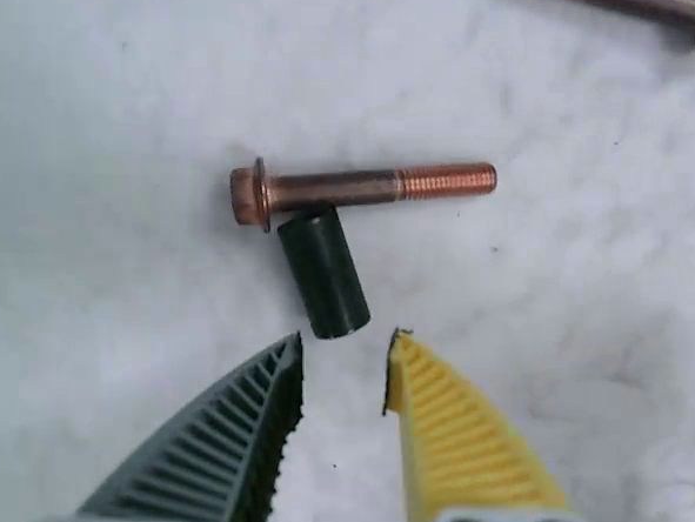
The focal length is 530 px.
From the viewpoint of this photo, the point at (99, 513) is 8 cm away.
The distance between the lens and the copper-coloured flanged bolt @ (362, 187) is 15 cm.
Depth-wise, the point at (633, 383) exceeds the loose black cylindrical sleeve @ (325, 273) by 3 cm.
